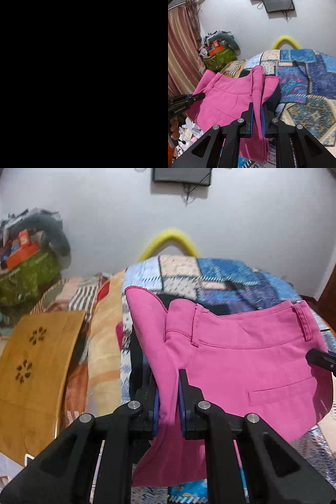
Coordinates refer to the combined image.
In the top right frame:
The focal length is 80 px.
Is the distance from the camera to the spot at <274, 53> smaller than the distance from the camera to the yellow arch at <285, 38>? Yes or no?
yes
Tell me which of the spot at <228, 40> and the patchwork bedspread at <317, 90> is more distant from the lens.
the spot at <228, 40>
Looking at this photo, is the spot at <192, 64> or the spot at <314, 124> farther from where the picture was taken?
the spot at <192, 64>
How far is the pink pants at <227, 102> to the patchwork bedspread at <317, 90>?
about 350 mm
